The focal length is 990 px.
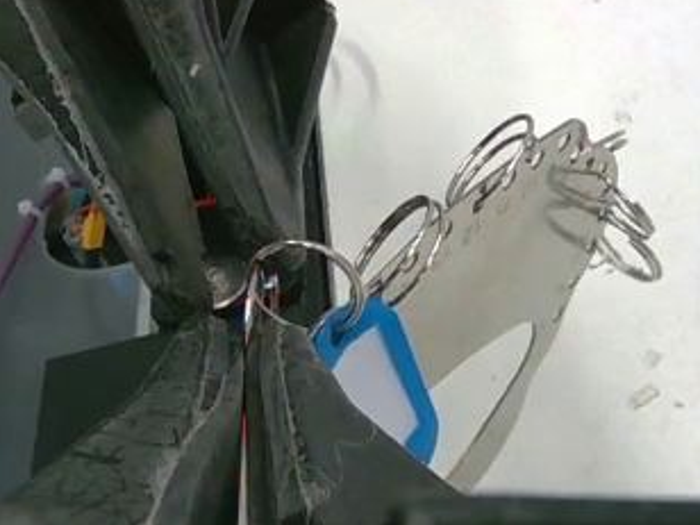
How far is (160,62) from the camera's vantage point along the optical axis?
0.505ft

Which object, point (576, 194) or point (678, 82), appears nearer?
point (576, 194)

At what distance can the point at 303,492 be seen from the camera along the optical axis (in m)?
0.085

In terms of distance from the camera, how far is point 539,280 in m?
0.196

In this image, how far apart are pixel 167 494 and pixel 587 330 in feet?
1.056

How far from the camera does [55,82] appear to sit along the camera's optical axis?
0.520ft

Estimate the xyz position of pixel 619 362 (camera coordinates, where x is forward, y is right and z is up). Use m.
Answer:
(0.373, 0.098, -0.036)

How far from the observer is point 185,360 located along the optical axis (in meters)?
0.124

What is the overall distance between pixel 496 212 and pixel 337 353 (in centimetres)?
4.8

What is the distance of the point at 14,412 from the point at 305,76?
0.300 m

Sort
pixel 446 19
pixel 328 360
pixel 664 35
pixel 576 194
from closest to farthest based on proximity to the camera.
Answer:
pixel 328 360 → pixel 576 194 → pixel 664 35 → pixel 446 19

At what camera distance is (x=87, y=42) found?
0.166 m

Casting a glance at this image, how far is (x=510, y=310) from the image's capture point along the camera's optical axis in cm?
19.1

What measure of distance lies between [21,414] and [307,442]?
37.1cm

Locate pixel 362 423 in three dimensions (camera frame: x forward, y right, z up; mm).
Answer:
(102, 1, -16)

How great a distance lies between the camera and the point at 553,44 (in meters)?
0.494

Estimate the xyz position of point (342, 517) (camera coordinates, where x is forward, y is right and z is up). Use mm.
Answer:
(78, -1, -20)

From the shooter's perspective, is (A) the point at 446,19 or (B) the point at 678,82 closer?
(B) the point at 678,82

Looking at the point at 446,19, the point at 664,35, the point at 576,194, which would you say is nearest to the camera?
the point at 576,194

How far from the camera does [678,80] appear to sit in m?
0.454

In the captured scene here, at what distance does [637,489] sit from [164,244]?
0.777ft

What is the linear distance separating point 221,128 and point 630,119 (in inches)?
13.02
